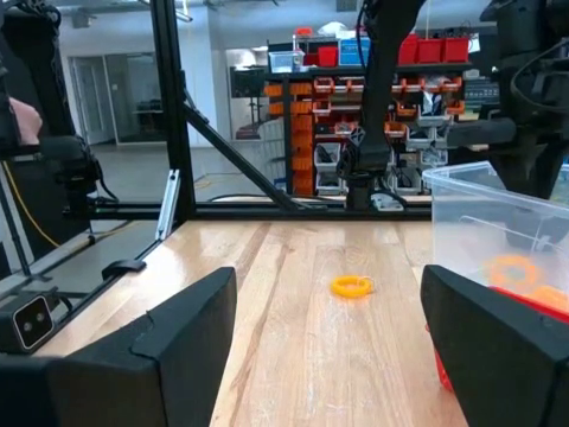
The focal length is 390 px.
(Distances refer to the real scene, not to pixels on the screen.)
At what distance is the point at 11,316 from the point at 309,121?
2.38 metres

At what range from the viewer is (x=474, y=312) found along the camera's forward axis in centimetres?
8.0

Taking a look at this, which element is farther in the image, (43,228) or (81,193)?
(43,228)

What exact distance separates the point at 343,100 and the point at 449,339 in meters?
2.62

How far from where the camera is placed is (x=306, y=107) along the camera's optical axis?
2.61 meters

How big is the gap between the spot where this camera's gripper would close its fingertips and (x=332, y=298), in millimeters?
386

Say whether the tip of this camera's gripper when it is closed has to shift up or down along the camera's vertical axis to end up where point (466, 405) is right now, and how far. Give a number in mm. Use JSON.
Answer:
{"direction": "down", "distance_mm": 24}

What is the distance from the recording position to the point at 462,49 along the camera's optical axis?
1982 millimetres

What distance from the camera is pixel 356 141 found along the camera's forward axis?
70.8cm

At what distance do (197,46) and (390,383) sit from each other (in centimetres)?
490.7

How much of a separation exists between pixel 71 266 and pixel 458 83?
2.70m

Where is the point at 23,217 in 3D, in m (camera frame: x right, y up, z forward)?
(-1.726, -0.028, 2.532)

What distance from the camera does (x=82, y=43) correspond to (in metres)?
4.50

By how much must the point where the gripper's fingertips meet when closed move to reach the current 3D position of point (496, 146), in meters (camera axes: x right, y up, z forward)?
(0.195, 0.085, 0.262)

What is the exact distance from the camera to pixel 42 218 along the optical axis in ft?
8.79

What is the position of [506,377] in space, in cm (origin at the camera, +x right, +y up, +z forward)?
(4.2, -3.1, 7.0)

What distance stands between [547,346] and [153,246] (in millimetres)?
666

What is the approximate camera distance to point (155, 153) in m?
4.57

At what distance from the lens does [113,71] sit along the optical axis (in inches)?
179.18

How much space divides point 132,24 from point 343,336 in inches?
196.19

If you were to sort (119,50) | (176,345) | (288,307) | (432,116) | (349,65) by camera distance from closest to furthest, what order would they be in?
(176,345)
(288,307)
(432,116)
(349,65)
(119,50)

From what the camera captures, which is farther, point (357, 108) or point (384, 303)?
point (357, 108)

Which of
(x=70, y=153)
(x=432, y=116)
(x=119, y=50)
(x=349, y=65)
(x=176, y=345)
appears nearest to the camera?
(x=176, y=345)

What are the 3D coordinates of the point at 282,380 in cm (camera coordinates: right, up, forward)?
(-0.2, -15.2, 34.8)

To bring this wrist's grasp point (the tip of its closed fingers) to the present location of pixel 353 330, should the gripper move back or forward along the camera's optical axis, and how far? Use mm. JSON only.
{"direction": "forward", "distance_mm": 309}

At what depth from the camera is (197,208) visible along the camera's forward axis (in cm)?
81.3

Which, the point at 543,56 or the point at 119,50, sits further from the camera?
the point at 119,50
